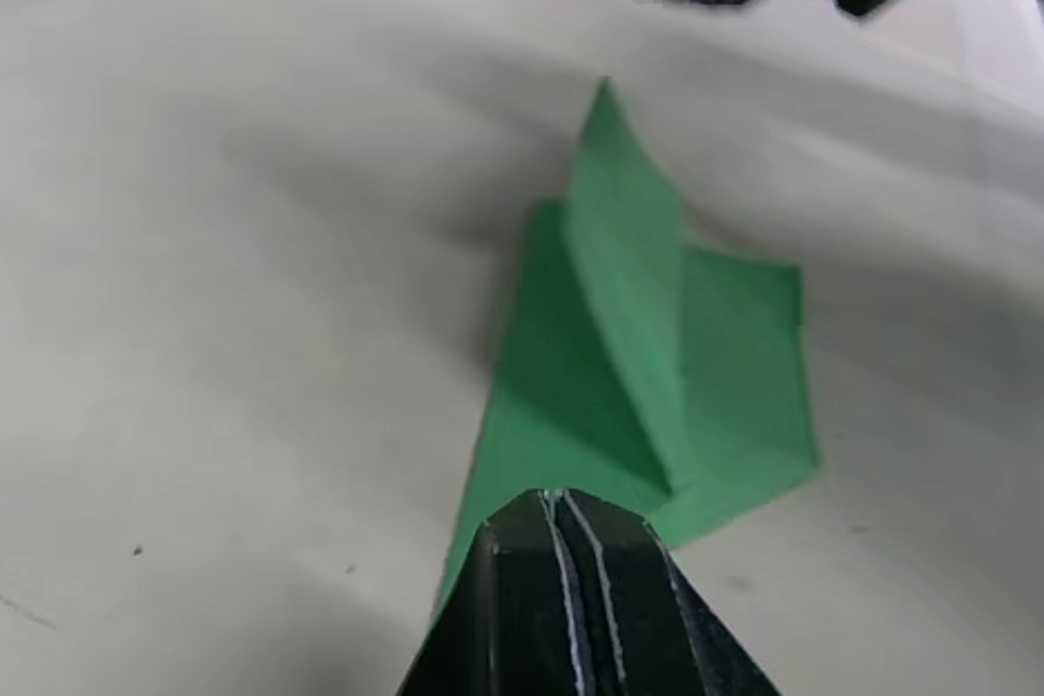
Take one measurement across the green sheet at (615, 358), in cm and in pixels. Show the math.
Physical size ≈ 7.2 cm
Endpoints: (507, 332), (807, 405)
Size in pixels = √((807 − 507)² + (405 − 332)²) = 309 px
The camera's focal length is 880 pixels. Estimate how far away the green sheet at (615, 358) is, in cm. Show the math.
Distance from the camera = focal length × physical size ÷ size in pixels = 880 × 7.2 ÷ 309 = 20.5 cm
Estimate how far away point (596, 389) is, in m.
0.187
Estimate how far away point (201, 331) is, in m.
0.174
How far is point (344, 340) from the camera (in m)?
0.181
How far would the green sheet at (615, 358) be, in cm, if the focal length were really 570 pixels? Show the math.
Distance from the camera = focal length × physical size ÷ size in pixels = 570 × 7.2 ÷ 309 = 13.3 cm
